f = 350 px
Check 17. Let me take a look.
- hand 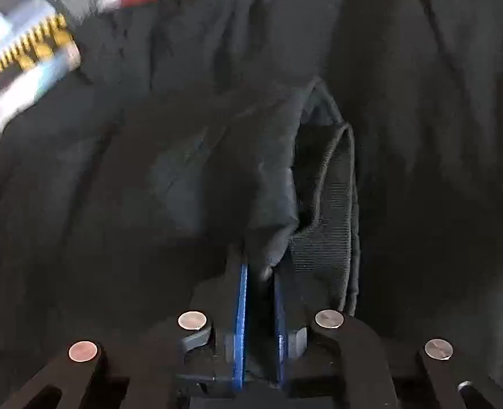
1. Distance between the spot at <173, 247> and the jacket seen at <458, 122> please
about 12.7 cm
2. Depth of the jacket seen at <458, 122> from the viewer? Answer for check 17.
about 12.2 cm
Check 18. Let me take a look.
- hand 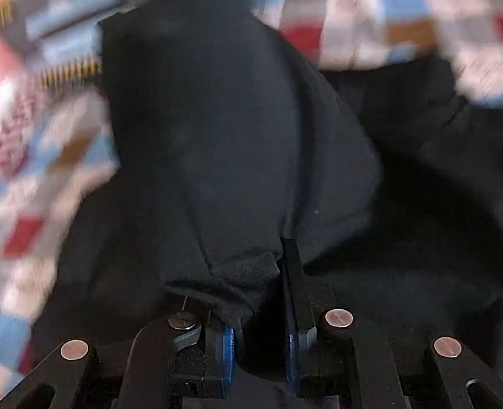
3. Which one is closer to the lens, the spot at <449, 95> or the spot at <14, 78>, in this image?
the spot at <449, 95>
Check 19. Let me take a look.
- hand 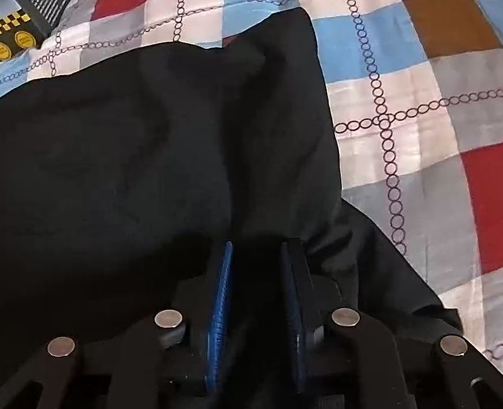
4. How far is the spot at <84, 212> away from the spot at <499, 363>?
about 20.6 cm
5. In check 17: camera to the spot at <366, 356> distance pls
about 6.8 cm
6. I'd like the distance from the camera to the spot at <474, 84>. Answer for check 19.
about 18.7 cm
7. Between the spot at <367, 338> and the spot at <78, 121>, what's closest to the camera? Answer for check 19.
the spot at <367, 338>
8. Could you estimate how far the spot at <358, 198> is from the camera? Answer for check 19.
about 17.8 cm
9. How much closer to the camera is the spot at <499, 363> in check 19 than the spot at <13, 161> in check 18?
39.4 cm
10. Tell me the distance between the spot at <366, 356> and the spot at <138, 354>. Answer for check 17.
about 4.9 cm
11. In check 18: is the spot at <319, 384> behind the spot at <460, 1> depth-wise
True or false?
false
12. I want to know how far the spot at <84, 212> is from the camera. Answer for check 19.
about 15.1 cm
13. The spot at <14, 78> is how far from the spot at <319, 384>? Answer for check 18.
about 124.7 cm
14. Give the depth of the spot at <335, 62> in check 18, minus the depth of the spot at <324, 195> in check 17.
24.9 cm
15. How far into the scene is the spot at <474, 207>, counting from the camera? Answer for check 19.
about 15.8 cm
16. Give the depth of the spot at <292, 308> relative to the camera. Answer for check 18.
about 8.3 cm
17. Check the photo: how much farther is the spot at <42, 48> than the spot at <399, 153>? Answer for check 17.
about 30.6 cm
